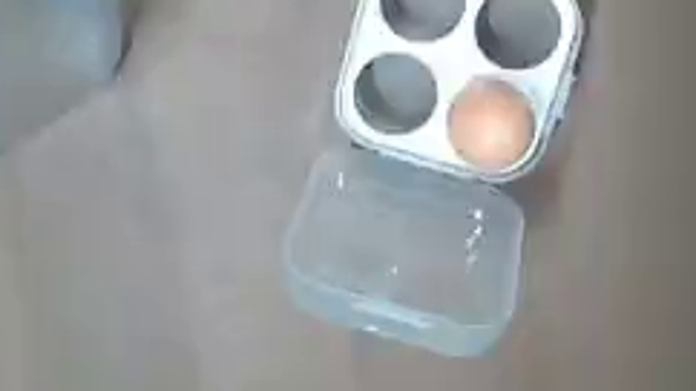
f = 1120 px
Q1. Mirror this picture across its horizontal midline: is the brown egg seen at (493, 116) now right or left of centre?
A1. Right

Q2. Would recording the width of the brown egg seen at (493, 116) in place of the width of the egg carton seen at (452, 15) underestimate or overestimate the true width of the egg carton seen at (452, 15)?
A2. Underestimate

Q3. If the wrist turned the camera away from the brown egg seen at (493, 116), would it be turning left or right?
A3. Left

